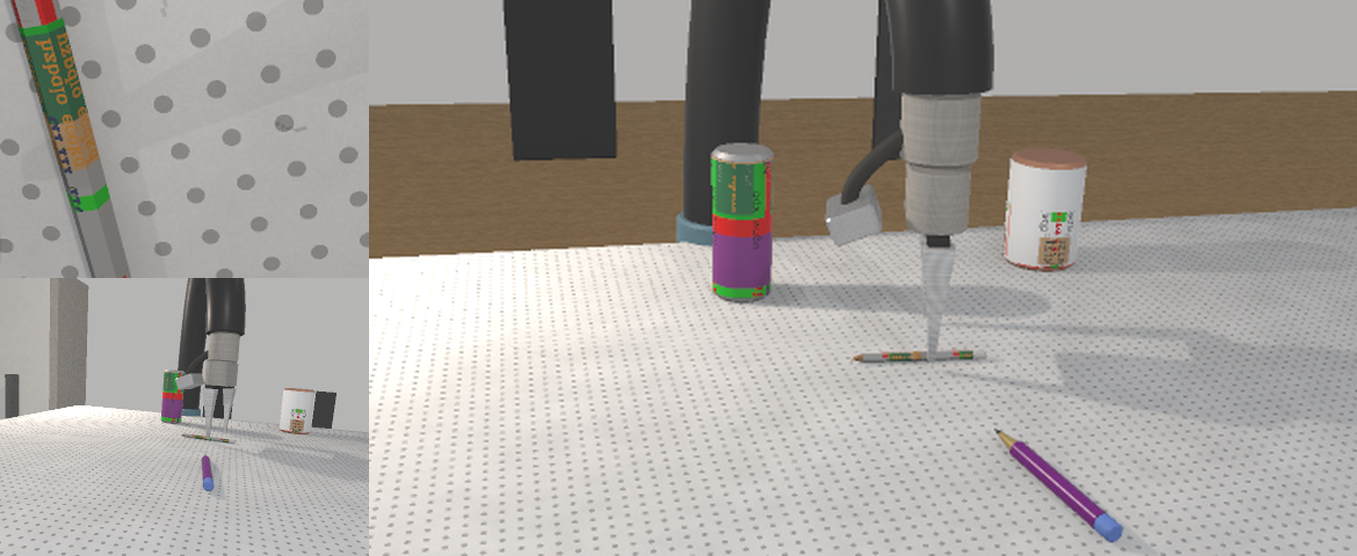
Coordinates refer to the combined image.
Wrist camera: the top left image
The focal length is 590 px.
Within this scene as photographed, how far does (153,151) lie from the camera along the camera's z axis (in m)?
0.11

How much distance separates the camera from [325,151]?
0.364 feet

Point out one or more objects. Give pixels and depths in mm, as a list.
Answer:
- pencil (63,103): 100 mm

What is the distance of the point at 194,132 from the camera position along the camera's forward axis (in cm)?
11.0

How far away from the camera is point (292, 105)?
0.11 metres

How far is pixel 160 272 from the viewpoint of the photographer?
125 millimetres

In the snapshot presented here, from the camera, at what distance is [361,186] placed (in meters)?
0.11
